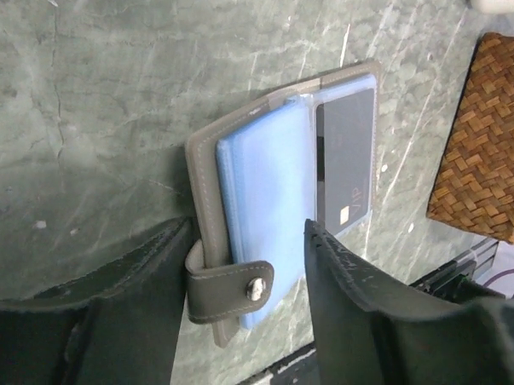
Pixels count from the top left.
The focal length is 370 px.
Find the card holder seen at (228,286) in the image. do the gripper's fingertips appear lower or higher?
higher
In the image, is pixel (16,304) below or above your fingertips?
below
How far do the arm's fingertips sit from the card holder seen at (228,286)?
1 inch
